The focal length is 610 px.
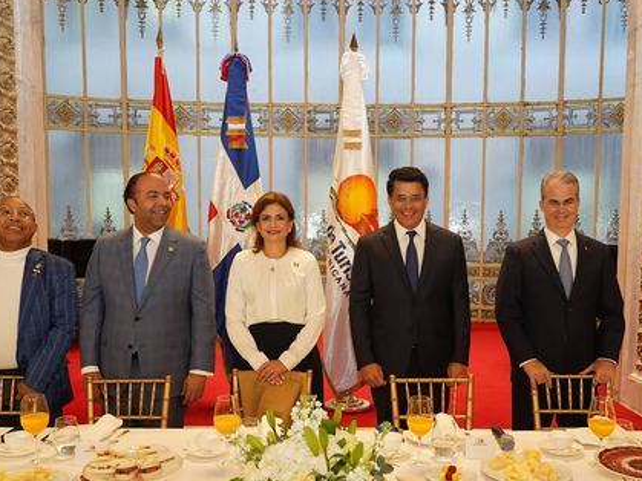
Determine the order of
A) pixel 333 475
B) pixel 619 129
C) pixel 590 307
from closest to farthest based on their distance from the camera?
pixel 333 475
pixel 590 307
pixel 619 129

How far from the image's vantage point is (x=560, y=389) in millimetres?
2717

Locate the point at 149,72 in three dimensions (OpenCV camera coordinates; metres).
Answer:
(-2.33, -2.30, 8.58)

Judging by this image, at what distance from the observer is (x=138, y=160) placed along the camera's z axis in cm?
861

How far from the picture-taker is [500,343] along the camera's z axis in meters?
7.09

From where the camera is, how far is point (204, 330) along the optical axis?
3.05 meters

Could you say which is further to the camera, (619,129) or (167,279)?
(619,129)

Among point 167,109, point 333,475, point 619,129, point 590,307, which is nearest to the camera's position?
point 333,475

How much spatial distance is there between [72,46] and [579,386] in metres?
7.89

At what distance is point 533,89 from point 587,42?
0.92 m

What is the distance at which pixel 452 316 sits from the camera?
3049mm

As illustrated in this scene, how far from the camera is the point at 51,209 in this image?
27.7ft

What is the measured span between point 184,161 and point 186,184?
0.32 metres

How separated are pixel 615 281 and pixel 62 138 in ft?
24.8

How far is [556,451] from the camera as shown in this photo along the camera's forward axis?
1946mm

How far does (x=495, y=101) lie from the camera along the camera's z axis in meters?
8.50

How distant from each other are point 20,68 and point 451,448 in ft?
13.4

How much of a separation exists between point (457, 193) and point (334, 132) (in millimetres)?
1983

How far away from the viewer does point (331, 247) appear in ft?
15.7

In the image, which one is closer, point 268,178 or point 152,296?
point 152,296

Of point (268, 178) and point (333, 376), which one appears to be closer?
point (333, 376)

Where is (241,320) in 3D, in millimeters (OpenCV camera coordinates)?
(-387, 395, 3042)

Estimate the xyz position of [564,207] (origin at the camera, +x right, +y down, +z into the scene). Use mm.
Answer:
(1108, -150, 2695)
